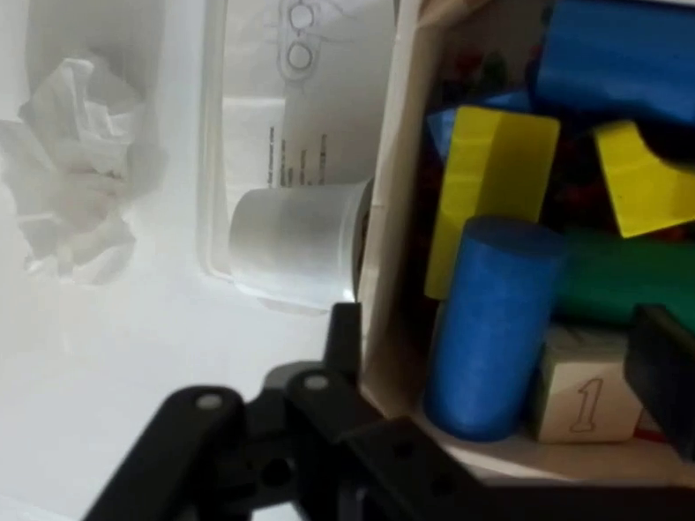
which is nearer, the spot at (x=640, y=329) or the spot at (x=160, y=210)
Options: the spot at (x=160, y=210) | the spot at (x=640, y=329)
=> the spot at (x=640, y=329)
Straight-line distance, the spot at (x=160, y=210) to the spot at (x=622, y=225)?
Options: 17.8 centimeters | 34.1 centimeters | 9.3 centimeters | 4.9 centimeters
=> 17.8 centimeters
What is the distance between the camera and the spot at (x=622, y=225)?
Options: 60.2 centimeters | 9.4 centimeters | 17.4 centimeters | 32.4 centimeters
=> 17.4 centimeters
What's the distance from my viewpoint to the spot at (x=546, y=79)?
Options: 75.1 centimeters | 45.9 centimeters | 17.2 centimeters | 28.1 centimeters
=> 17.2 centimeters
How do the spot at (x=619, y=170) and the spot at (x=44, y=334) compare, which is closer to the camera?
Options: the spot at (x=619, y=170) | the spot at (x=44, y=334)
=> the spot at (x=619, y=170)
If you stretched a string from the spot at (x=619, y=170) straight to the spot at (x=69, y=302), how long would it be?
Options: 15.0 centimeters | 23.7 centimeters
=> 23.7 centimeters
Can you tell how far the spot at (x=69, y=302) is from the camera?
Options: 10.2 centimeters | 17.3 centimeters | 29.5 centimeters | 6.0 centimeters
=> 29.5 centimeters
